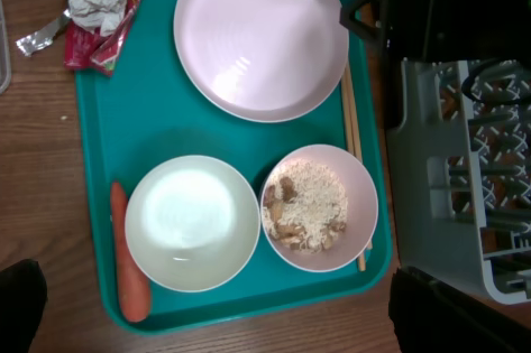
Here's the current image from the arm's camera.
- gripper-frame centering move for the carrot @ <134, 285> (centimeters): 7.6 left, then 18.0 down
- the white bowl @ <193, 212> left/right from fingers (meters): 0.025 left
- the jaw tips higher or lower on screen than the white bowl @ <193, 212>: lower
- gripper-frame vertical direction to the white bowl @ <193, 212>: down
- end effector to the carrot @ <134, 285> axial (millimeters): 171
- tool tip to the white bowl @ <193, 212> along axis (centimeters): 22.8
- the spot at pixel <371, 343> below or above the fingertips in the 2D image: below
